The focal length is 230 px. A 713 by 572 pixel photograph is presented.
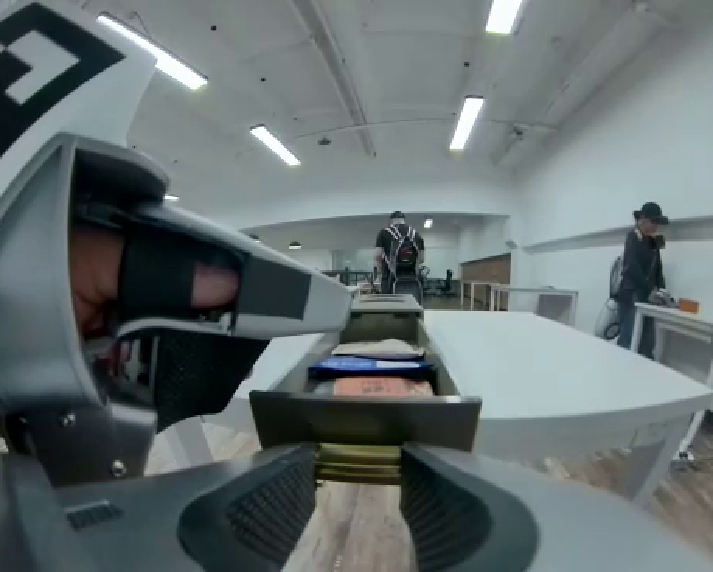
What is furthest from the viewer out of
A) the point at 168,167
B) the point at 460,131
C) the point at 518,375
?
the point at 168,167

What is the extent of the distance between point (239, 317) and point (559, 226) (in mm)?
4060

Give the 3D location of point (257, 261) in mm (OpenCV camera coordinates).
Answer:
(-33, -9, 76)

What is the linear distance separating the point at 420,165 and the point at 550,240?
105.72 inches

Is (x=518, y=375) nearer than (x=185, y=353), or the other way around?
(x=185, y=353)

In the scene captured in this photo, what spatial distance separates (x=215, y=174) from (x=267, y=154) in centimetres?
150.6

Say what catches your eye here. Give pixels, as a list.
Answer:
- open drawer [361, 420]
- brass handle [361, 463]

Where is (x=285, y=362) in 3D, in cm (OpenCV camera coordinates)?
(-10.0, 10.4, 30.6)

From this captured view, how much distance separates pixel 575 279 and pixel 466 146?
2889 millimetres

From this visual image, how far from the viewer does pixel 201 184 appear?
5.234m

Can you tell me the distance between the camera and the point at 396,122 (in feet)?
9.802

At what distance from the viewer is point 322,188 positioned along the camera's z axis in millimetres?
4774

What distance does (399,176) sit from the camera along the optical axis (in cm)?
446.5

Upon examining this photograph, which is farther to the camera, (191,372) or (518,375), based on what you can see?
(518,375)

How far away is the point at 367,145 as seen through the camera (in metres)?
4.165

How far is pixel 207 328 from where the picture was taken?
0.234 feet

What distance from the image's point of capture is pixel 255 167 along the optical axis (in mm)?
4832

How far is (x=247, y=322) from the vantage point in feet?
0.245
